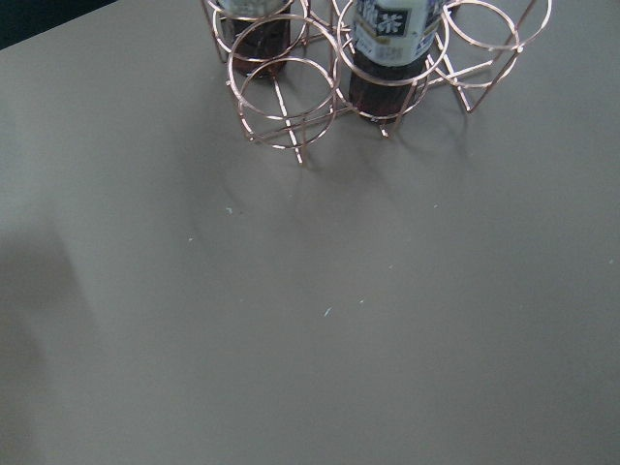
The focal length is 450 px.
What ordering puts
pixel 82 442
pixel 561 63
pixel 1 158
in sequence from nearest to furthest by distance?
pixel 82 442 → pixel 1 158 → pixel 561 63

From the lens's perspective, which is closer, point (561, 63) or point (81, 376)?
point (81, 376)

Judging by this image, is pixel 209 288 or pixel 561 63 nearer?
pixel 209 288

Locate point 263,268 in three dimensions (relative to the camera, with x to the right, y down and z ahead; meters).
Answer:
(-0.043, 0.032, 0.423)

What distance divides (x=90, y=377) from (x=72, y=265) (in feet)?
0.340

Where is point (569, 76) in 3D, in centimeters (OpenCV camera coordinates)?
(27.1, -16.6, 46.9)

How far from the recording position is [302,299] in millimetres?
418

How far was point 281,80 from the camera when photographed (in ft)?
1.509

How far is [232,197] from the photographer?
436 mm

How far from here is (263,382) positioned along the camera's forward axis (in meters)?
0.404

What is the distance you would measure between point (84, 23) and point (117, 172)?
6.71 inches

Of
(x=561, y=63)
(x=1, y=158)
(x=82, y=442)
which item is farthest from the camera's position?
(x=561, y=63)

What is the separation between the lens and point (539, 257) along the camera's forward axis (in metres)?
0.430

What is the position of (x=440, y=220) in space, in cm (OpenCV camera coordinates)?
(12.6, -1.4, 43.5)

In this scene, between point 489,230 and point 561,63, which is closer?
point 489,230

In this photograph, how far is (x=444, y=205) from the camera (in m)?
0.438

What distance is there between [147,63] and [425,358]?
0.401 m

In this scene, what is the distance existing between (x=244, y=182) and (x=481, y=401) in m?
0.298

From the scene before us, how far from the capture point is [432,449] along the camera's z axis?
39.6 centimetres

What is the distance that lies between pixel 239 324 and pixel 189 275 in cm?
6.6

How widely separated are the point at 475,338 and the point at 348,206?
16.9 centimetres

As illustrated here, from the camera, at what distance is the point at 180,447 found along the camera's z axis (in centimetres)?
39.2

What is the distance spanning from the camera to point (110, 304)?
41.4cm
